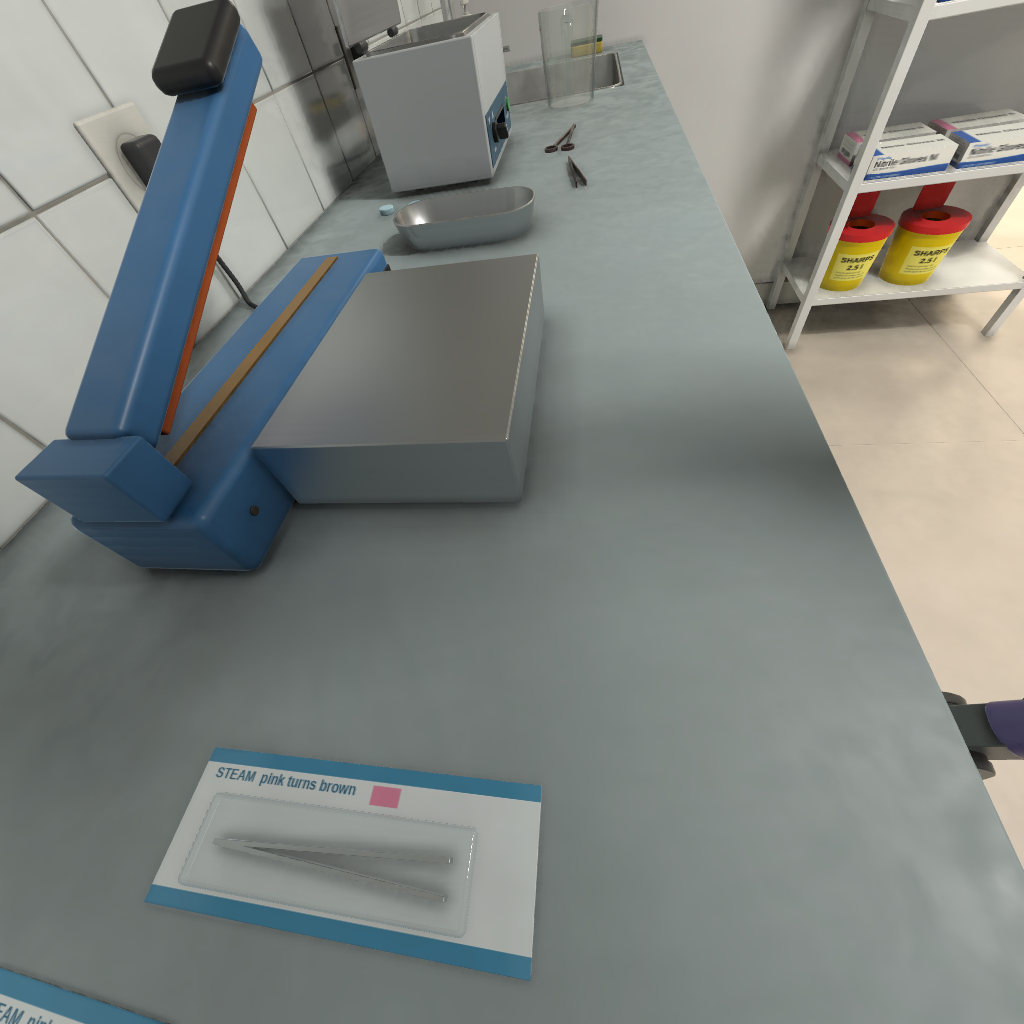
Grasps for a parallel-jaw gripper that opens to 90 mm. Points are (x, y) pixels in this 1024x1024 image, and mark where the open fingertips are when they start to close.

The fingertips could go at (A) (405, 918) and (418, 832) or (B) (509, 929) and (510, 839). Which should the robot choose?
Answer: A

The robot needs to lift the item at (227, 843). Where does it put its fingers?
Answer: [[312, 909], [340, 813]]

